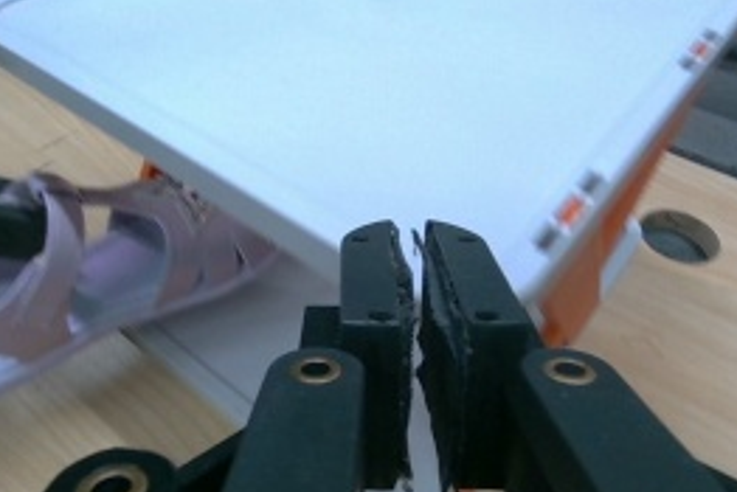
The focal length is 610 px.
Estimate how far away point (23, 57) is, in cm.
20.8
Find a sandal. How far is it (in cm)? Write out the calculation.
Position in the image: (175, 254)
Edge pixels: (35, 175), (103, 332)
Span in pixels = √((103 - 35)² + (332 - 175)²) = 171 px
Actual span ≈ 7.5 cm
Distance from the camera = focal length · actual span / span in pixels = 610 · 7.5 / 171 = 26.8 cm
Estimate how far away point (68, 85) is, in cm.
19.6
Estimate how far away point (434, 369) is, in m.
0.089
